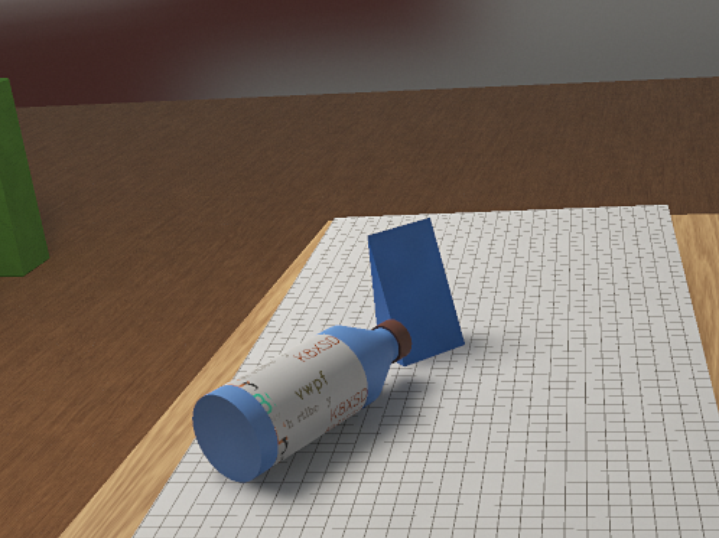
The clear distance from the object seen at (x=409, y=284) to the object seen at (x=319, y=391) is 16 mm.
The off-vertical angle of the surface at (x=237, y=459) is 0°.
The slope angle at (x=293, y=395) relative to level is 53°.
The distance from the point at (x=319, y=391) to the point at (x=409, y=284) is 162 mm.
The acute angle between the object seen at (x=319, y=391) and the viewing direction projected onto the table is 42°.
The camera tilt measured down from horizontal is 20°.
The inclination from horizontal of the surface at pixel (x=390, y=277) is 70°.
